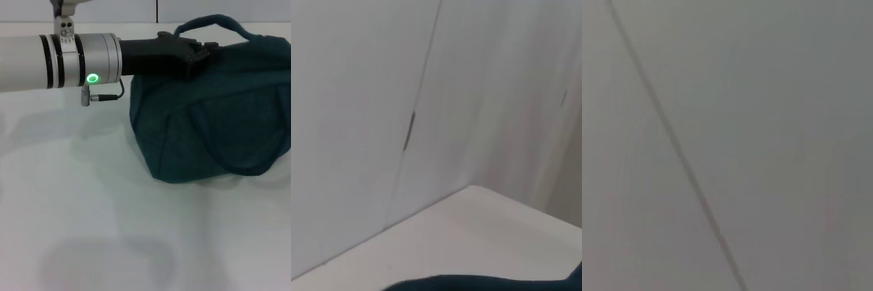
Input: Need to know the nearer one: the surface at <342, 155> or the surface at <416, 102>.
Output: The surface at <342, 155>
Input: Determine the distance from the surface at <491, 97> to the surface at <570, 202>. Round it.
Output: 106 cm
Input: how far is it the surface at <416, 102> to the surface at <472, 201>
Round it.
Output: 27 cm
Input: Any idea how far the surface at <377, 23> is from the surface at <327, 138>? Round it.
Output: 11 cm
